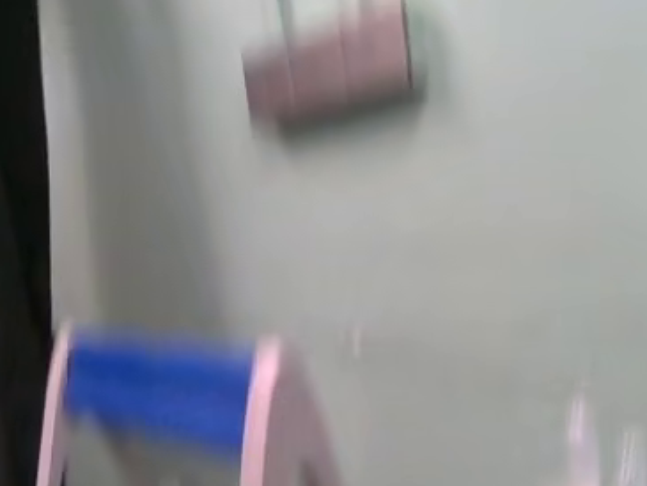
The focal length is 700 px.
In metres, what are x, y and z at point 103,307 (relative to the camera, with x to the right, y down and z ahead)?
(-0.436, 0.128, 1.346)

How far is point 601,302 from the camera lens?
68.4 centimetres

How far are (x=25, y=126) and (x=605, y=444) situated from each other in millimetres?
1031

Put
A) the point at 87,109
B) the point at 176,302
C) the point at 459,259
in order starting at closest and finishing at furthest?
1. the point at 459,259
2. the point at 176,302
3. the point at 87,109

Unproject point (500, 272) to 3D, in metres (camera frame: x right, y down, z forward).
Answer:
(0.185, 0.033, 0.755)

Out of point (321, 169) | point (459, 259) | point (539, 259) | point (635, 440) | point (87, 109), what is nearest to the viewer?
point (635, 440)

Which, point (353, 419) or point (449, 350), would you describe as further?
point (353, 419)

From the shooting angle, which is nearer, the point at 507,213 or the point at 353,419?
the point at 507,213

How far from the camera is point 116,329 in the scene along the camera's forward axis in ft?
4.336

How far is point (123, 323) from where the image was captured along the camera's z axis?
4.261ft

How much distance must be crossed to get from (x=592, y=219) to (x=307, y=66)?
1.234 ft

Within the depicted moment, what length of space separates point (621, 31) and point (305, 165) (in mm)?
405

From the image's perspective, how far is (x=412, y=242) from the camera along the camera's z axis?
0.829 metres

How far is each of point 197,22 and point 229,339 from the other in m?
0.479

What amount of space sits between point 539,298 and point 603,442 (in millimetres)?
154

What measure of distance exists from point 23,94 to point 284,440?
100.1 cm

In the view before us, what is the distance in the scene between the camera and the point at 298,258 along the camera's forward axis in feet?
3.149

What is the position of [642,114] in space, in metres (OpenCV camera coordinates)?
(0.279, -0.111, 0.650)

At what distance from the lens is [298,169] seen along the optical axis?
0.943 meters

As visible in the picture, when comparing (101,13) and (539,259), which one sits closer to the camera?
(539,259)

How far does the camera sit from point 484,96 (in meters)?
0.751

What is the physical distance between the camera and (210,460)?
116.7cm

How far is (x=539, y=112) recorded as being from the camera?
71.2 centimetres
